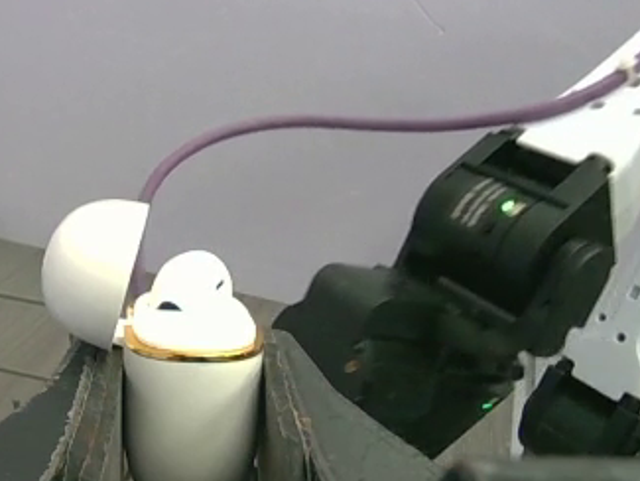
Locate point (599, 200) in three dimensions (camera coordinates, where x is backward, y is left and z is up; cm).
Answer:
(-34.3, -11.6, 1.7)

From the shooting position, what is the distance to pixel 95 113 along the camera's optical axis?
0.89m

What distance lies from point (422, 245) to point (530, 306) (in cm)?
5.9

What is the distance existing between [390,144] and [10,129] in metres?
0.47

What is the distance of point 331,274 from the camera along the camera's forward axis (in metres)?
0.32

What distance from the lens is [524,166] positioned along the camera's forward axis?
36.5 cm

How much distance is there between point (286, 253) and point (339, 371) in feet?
1.99

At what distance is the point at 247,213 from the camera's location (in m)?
0.90

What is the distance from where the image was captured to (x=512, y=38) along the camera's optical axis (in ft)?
2.48

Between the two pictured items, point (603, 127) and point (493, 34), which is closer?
point (603, 127)

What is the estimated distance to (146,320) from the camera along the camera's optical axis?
0.12 m

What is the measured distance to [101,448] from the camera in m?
0.09

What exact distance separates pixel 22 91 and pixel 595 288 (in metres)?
0.76

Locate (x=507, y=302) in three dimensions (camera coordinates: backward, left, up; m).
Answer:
(-0.335, -0.076, -0.026)

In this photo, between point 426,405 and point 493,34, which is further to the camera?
point 493,34

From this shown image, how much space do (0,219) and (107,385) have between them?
96.6 cm

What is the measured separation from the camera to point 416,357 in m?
0.32

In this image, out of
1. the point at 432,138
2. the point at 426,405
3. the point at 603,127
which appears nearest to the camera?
the point at 426,405

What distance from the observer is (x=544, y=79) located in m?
0.77

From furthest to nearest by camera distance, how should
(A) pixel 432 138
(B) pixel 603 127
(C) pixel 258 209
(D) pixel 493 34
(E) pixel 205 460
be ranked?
1. (C) pixel 258 209
2. (A) pixel 432 138
3. (D) pixel 493 34
4. (B) pixel 603 127
5. (E) pixel 205 460

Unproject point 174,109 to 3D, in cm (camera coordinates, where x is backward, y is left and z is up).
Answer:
(-86.7, 16.6, 14.9)

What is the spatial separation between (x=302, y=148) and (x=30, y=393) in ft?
1.25

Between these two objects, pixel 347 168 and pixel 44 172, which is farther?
pixel 44 172
